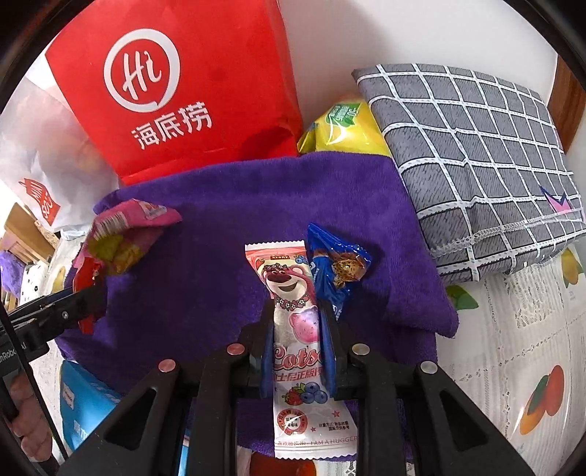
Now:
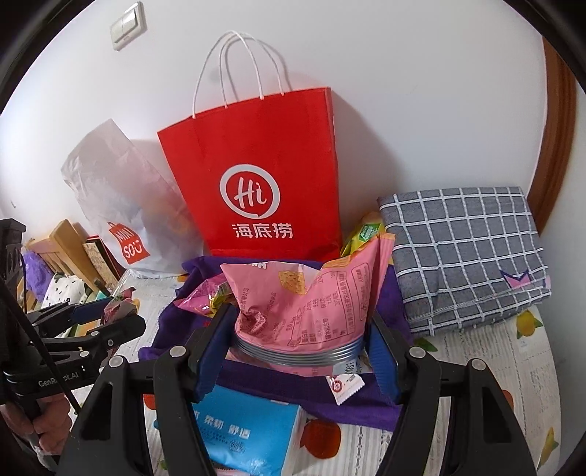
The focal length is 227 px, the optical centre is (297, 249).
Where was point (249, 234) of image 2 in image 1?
[155, 139]
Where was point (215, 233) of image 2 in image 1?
[118, 153]
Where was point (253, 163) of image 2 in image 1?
[139, 25]
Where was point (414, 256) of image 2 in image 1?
[425, 140]
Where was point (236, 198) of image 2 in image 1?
[125, 87]
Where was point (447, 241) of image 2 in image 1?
[468, 131]
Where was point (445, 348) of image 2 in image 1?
[488, 301]
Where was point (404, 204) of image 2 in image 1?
[395, 75]
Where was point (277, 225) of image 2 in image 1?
[185, 111]
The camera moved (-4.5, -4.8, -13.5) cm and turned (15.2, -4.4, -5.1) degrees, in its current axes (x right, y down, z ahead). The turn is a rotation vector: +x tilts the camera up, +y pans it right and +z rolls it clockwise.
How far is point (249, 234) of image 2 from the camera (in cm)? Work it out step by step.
Match in image 1: (155, 139)
Lens distortion: too large to triangulate
Estimated depth ~ 34.0 cm
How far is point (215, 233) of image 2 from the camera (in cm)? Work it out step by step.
Match in image 1: (118, 153)
Lens distortion: too large to triangulate
Estimated depth ~ 35.2 cm
